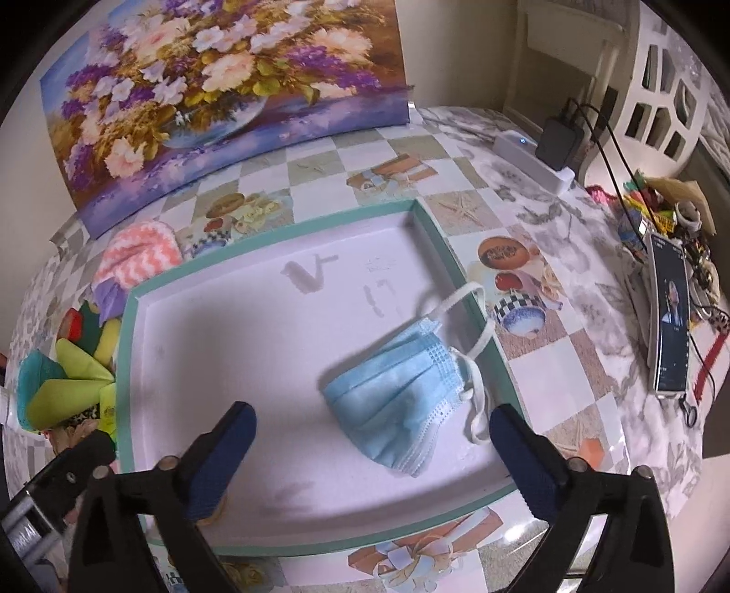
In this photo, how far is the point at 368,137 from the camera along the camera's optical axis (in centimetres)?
32.4

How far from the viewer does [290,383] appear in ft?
0.618

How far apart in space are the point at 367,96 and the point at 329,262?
10.94 inches

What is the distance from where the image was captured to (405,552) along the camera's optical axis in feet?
0.446

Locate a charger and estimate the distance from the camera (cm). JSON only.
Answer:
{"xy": [558, 138], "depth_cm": 22.0}

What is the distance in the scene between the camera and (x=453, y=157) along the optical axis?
0.978 ft

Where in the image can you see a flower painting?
(218, 91)

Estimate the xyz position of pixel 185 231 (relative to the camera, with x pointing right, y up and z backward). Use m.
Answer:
(-0.221, 0.108, -0.271)

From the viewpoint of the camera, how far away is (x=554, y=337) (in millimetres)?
194

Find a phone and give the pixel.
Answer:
(670, 319)

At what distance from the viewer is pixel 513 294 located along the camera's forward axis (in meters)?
0.213

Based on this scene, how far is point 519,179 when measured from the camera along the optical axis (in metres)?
0.281

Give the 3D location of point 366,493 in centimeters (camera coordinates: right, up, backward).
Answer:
(-0.2, -11.0, -15.5)

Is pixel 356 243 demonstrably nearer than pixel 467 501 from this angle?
No

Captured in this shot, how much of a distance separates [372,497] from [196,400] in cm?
15.0

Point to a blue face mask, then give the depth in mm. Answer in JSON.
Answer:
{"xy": [396, 401], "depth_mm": 157}

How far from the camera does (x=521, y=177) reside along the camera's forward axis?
284mm

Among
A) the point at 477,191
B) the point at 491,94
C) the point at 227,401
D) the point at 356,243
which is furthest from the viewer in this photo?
the point at 491,94

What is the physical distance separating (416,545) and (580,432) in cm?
14.7

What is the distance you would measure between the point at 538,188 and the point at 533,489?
34.4cm

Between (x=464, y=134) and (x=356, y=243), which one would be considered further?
(x=464, y=134)
